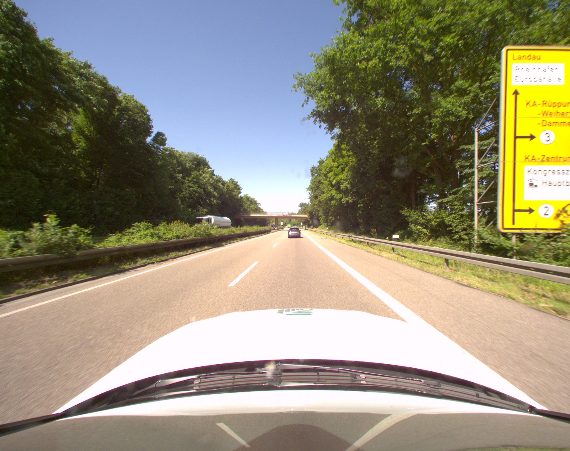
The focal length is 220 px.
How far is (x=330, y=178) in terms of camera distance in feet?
83.6

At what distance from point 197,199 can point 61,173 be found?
3168 centimetres

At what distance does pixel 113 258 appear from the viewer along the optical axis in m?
8.97

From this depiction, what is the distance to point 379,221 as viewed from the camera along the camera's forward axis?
21.1 meters

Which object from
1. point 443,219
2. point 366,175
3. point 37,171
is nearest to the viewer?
point 443,219

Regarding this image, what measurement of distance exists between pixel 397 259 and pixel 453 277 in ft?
10.9

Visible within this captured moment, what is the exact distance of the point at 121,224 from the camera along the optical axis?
100ft

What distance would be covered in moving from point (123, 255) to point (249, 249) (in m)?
7.31

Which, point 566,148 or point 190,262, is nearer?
point 566,148

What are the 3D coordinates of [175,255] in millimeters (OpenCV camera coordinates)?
(-5784, 1581, 11859)

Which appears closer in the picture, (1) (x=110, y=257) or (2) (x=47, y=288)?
(2) (x=47, y=288)

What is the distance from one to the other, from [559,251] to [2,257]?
1444cm

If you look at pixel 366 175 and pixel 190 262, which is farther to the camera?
pixel 366 175

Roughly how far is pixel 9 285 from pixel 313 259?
9349 mm

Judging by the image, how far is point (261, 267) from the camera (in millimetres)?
8380

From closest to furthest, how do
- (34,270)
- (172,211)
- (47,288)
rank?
(47,288), (34,270), (172,211)

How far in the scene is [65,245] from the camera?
6872 mm

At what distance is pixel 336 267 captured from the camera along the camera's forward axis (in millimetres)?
8056

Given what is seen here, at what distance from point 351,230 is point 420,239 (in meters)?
19.4

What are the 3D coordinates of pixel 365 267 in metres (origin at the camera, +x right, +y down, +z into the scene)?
(3.00, 1.52, 8.00)

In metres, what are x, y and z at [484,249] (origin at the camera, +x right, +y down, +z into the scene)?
(8.15, 0.98, 8.65)

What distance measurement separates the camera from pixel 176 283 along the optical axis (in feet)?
20.3

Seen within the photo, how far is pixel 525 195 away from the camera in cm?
607
